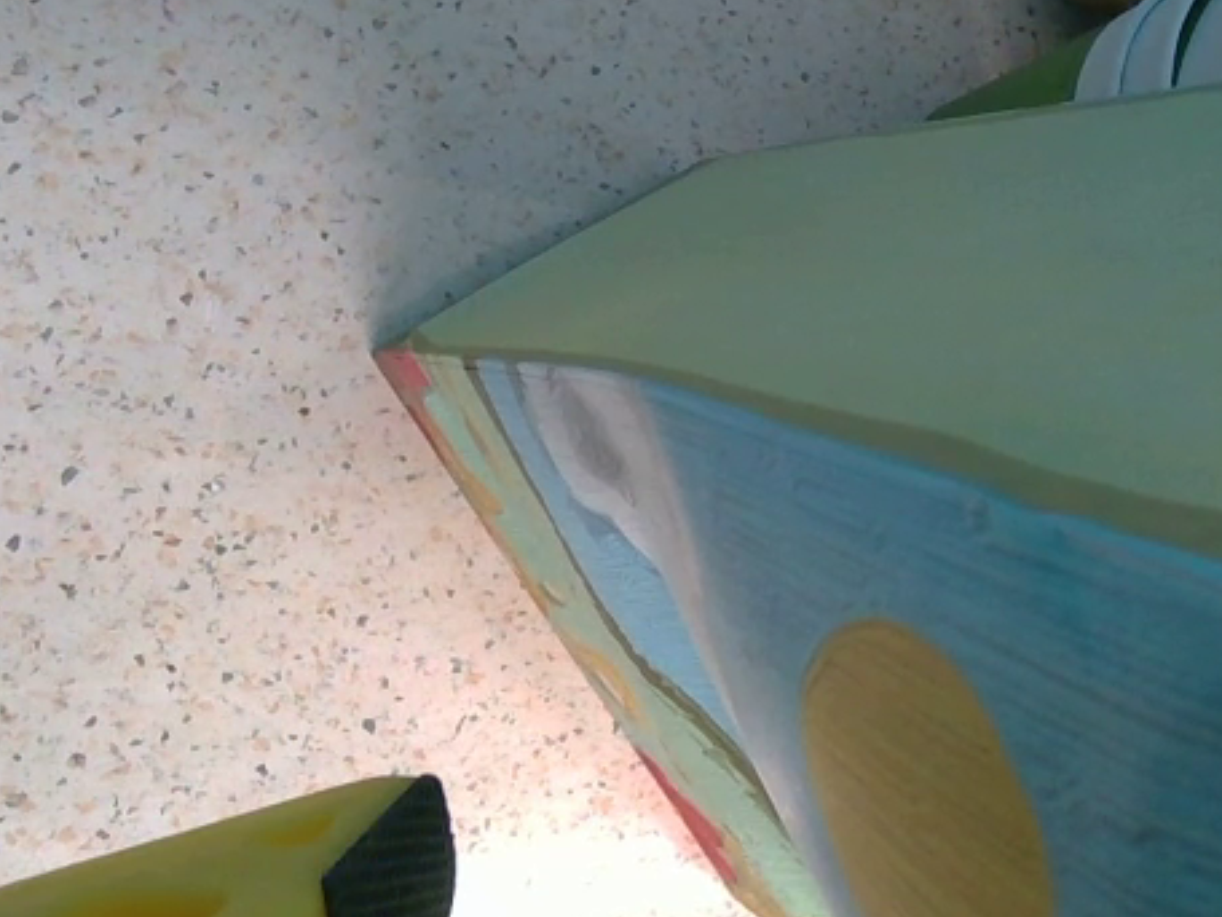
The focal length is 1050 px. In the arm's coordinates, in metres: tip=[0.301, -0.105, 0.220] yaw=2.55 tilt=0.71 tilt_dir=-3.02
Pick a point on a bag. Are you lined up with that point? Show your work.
Bag: pixel (1092, 612)
Going straight down, the gripper lands at: (322, 559)
Gap right in the image ~ -0.003 m
Gap up in the image ~ 0.026 m (as if seen from straight overhead; perspective puts the point's pixel below the landing spot)
Image right, in the arm's axes = (cos(yaw), sin(yaw)) = (cos(2.55), sin(2.55)) = (-0.830, 0.558)
Image up, in the arm's axes = (-sin(yaw), cos(yaw)) = (-0.558, -0.830)
Move = gap right * image right + gap up * image up = -0.003 * (-0.830, 0.558) + 0.026 * (-0.558, -0.830) = (-0.012, -0.023) m
Target = tip + move = (0.301, -0.105) + (-0.012, -0.023) = (0.289, -0.128) m
Distance to move = sqrt((-0.012)**2 + (-0.023)**2) = 0.026 m
Lined up (within 0.02 m)? 0.026 >= 0.02, so no
